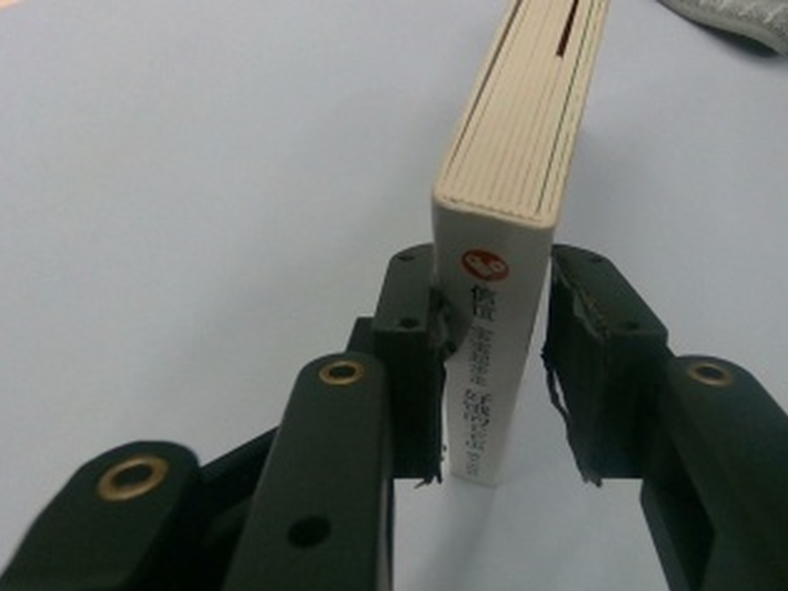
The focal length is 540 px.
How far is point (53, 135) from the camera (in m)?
0.248
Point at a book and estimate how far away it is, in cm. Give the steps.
Location: (519, 188)
Endpoints: (433, 217), (549, 243)
Apparent size = sqrt((549 - 433)**2 + (243 - 217)**2) = 119 px
Actual size ~ 1.7 cm
Distance from the camera = focal length * actual size / apparent size = 540 * 1.7 / 119 = 7.7 cm
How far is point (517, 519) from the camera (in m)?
0.167
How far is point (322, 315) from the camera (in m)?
0.203
